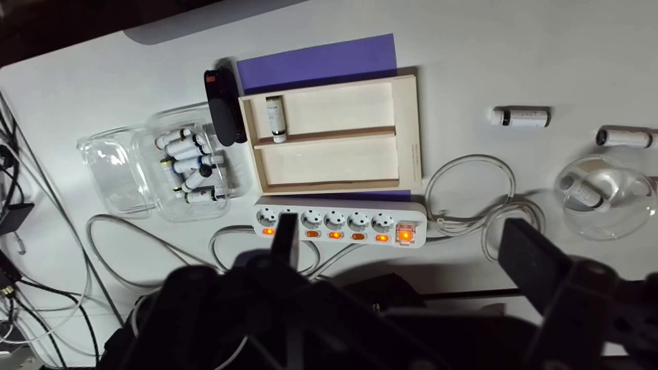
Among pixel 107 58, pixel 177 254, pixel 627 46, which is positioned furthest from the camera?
pixel 177 254

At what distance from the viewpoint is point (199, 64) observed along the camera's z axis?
0.631 meters

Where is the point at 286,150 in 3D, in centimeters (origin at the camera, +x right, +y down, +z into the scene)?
(-8.2, -6.4, 66.8)

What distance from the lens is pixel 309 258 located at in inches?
29.81

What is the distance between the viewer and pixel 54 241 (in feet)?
2.798

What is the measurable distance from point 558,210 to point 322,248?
422mm

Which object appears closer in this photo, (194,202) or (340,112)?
(340,112)

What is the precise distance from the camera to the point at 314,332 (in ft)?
0.294

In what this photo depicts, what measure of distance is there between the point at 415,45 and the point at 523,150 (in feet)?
0.784

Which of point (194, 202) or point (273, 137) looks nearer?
point (273, 137)

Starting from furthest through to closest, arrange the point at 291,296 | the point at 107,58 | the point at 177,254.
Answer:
the point at 177,254 → the point at 107,58 → the point at 291,296

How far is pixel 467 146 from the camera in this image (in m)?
0.614

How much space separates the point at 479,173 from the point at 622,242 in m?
0.269

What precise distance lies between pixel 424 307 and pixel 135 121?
63.9 cm

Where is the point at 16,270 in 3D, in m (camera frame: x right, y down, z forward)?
(-0.759, 0.200, 0.907)

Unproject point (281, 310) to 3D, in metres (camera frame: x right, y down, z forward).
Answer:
(-0.013, 0.032, 0.098)

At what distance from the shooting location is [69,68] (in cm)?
67.4

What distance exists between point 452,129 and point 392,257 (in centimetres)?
26.8

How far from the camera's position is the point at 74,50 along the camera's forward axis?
0.659m

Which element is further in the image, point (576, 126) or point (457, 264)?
point (457, 264)

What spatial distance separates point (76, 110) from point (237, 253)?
406 millimetres

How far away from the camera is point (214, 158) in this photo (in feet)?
2.226

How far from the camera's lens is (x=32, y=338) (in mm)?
1003
